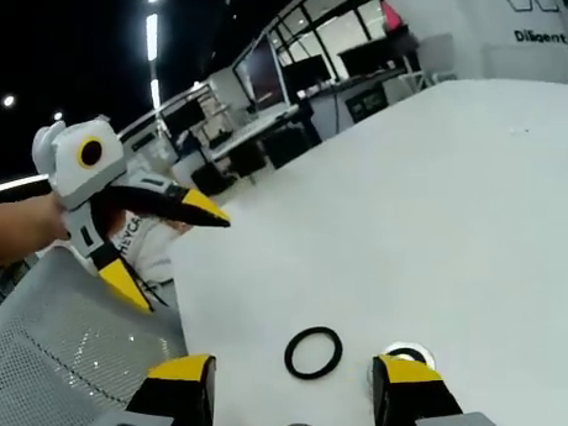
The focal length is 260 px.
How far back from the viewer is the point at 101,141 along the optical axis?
7.32 inches

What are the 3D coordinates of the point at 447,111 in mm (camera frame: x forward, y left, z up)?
(505, -388, 252)

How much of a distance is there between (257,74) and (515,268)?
0.851 meters

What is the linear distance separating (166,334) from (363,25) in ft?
11.895

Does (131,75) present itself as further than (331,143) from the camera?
Yes

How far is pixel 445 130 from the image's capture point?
16.68 inches

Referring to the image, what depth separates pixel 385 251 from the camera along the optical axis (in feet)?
0.792

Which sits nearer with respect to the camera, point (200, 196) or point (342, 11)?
point (200, 196)

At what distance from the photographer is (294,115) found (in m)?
0.687

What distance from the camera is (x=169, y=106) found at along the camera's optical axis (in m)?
4.210

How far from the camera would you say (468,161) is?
302 millimetres

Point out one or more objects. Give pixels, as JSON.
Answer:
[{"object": "loose black rubber ring", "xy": [315, 351]}]

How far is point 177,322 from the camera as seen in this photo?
301 mm

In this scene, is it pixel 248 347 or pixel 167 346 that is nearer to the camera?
pixel 248 347

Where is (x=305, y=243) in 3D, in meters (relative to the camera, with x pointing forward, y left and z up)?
(0.315, -0.026, -0.038)

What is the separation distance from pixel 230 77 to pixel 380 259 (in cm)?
491.3

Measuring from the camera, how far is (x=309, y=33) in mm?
3359

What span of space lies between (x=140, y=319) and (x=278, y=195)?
0.324 m
